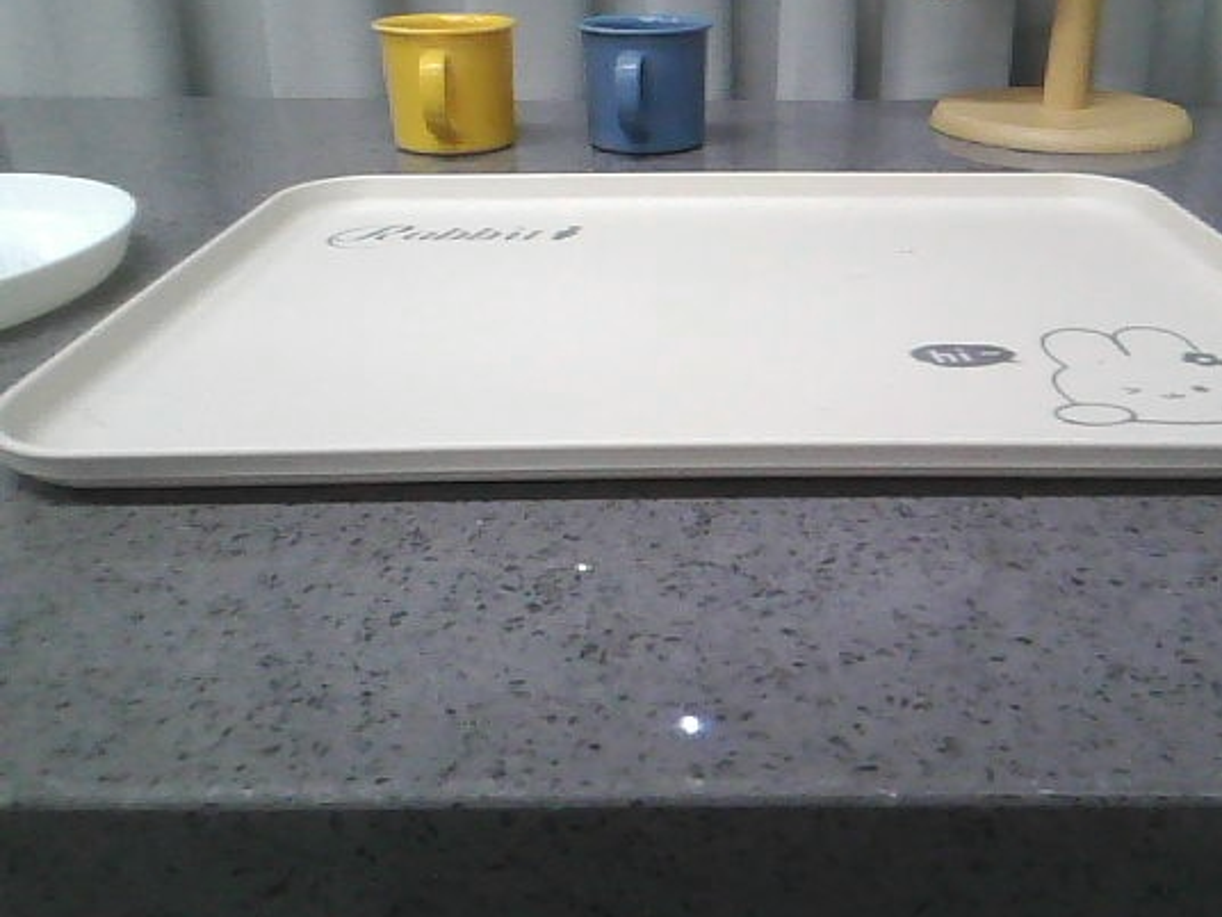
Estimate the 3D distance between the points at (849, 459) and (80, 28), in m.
0.724
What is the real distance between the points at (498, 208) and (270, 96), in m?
0.431
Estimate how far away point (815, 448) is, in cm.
26.7
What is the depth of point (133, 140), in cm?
78.2
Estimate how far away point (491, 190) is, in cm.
50.5
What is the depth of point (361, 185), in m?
0.504
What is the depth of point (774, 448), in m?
0.267
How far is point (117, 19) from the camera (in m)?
0.756
